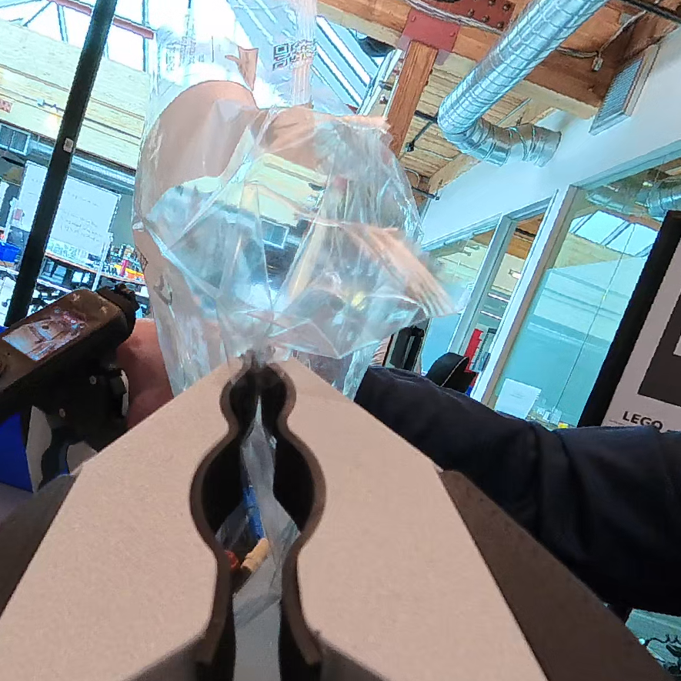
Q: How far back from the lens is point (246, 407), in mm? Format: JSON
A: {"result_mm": 120}
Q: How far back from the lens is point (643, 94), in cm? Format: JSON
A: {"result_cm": 401.8}
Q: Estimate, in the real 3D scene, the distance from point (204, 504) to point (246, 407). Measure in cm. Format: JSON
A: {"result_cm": 3.1}
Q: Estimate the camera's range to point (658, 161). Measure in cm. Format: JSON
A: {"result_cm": 370.0}
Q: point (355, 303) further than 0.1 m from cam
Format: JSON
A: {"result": true}
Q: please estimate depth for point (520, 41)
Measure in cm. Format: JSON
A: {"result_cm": 350.9}
